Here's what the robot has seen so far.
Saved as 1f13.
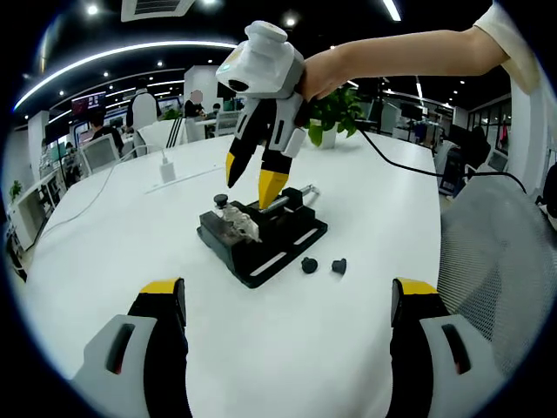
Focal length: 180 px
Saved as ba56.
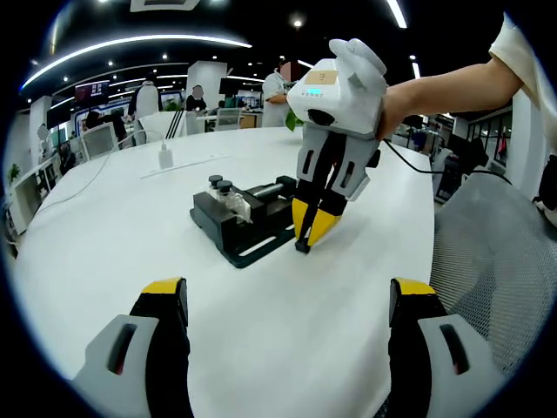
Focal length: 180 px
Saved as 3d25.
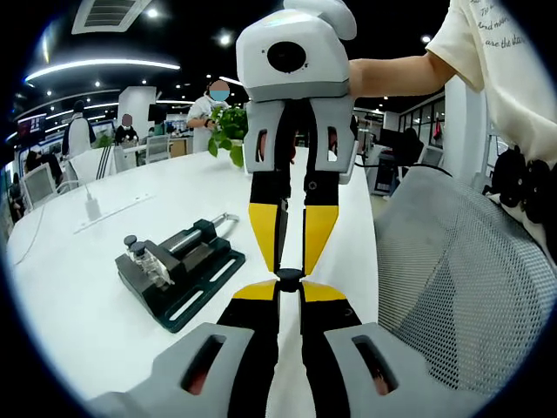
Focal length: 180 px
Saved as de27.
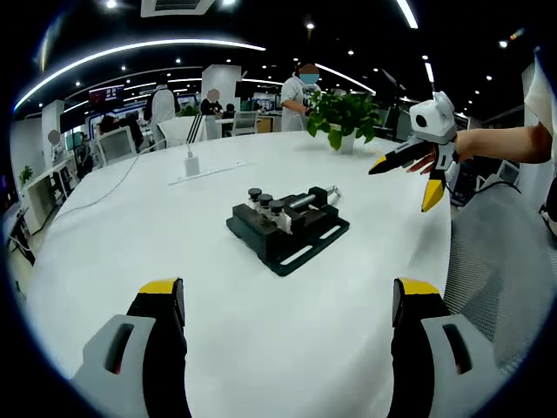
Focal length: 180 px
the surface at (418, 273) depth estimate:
191 millimetres
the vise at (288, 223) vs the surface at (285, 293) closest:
the surface at (285, 293)
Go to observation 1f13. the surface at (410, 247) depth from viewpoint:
230 millimetres
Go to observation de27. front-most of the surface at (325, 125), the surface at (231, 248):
the surface at (231, 248)
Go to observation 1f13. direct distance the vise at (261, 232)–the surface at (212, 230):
57 millimetres
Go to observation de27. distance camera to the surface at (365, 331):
133 millimetres
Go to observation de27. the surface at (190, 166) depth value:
445 millimetres
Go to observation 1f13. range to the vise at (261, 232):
205 millimetres
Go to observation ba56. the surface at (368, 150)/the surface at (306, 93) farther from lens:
the surface at (368, 150)
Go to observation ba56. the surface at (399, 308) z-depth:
70 millimetres
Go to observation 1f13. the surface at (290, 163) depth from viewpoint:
203 millimetres
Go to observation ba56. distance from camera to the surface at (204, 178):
380 millimetres
